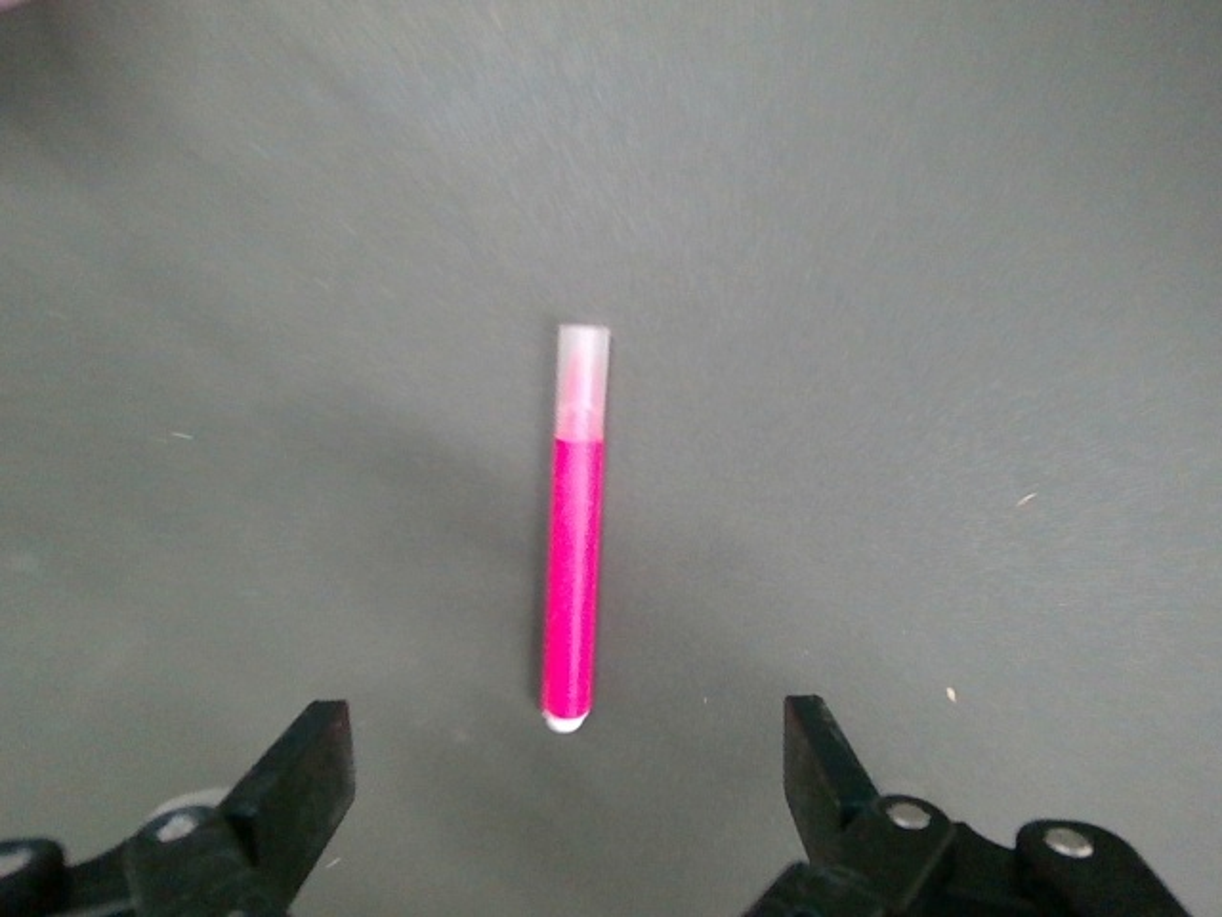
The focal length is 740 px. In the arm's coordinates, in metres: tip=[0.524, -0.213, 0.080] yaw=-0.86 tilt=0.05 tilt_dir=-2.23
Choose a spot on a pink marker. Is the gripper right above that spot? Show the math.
Pink marker: pixel (569, 619)
Going straight down, the gripper lands at: (583, 627)
Gap right in the image ~ -0.004 m
Gap up in the image ~ 0.003 m
Image right, in the arm's axes = (cos(yaw), sin(yaw)) = (cos(-0.86), sin(-0.86)) = (0.652, -0.758)
Image up, in the arm's axes = (-sin(yaw), cos(yaw)) = (0.758, 0.652)
Move = gap right * image right + gap up * image up = -0.004 * (0.652, -0.758) + 0.003 * (0.758, 0.652) = (0.000, 0.005) m
New position = tip + move = (0.524, -0.213) + (0.000, 0.005) = (0.524, -0.208) m
Length of the move = sqrt(0.000**2 + 0.005**2) = 0.005 m
Lined up (within 0.02 m)? 0.005 < 0.02, so yes
